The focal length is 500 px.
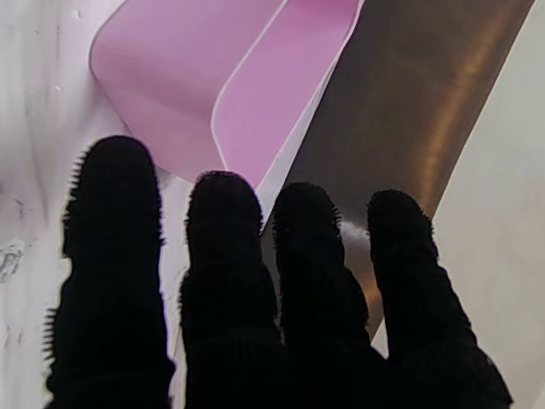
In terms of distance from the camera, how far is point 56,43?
19.2 cm

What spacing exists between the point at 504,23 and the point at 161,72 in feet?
1.604

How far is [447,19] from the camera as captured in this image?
0.553 meters

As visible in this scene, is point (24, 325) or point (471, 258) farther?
point (471, 258)

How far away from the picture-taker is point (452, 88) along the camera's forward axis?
54.8 centimetres

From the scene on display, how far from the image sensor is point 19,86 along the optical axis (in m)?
0.189

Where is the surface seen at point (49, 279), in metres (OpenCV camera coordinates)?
(-0.106, 0.035, 0.264)

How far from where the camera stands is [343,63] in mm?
591

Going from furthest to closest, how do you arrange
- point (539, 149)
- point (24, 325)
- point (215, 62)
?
point (539, 149) → point (24, 325) → point (215, 62)

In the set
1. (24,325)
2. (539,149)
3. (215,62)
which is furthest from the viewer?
(539,149)

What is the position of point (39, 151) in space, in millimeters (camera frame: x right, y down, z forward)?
(-92, -22, 214)

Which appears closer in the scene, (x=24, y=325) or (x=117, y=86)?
(x=117, y=86)

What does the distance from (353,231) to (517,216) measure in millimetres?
186

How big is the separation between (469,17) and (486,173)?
0.611 ft

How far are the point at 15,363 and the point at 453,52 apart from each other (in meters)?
0.506

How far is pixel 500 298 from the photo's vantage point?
0.531 m

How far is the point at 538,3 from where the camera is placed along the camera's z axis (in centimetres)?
52.7

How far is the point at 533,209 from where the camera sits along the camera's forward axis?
522 mm

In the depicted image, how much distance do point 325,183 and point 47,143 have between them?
0.411 m

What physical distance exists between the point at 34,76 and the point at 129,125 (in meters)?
0.061

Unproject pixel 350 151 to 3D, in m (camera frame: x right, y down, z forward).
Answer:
(0.095, -0.063, 0.585)

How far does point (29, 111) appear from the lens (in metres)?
0.198
